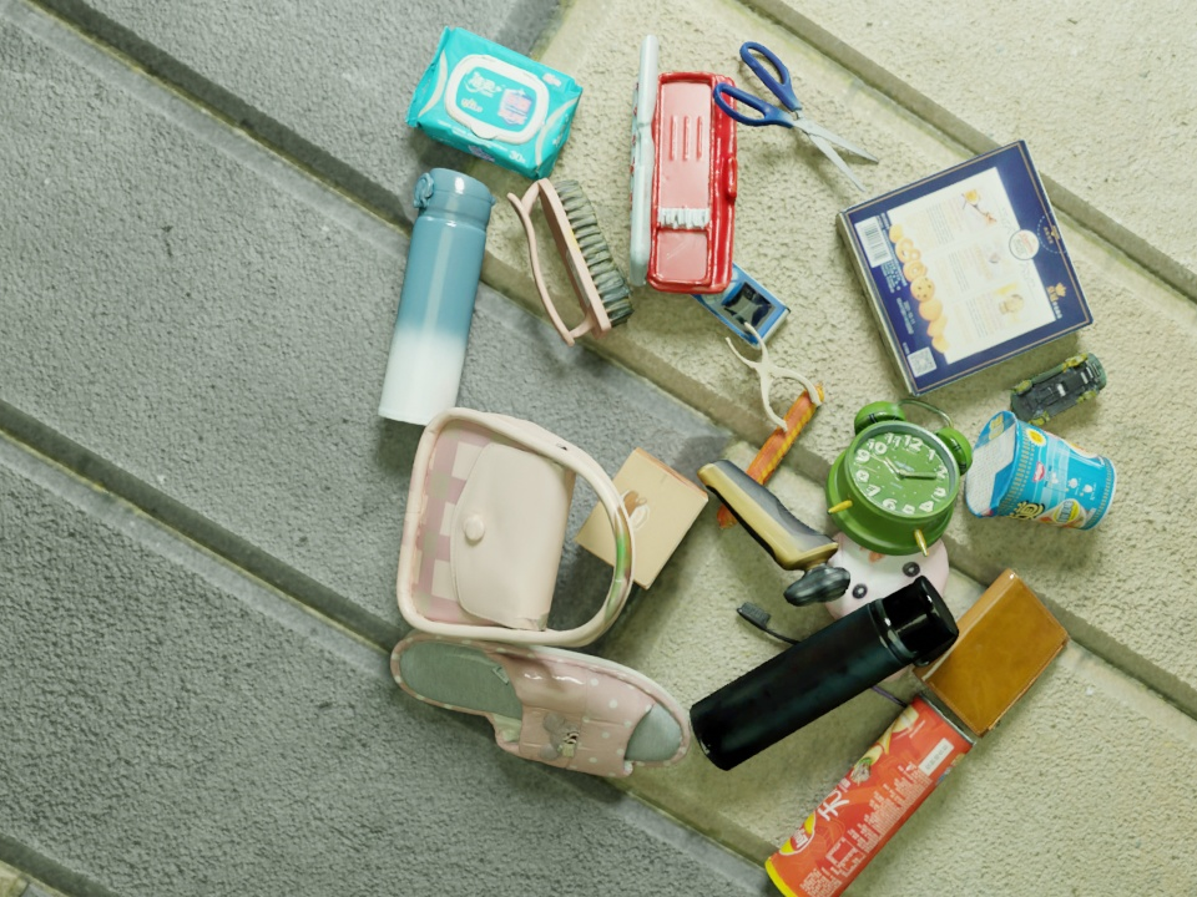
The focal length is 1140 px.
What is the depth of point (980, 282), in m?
1.01
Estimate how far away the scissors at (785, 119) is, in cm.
101.7
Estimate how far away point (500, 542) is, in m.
0.89
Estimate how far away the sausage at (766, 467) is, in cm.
104.4
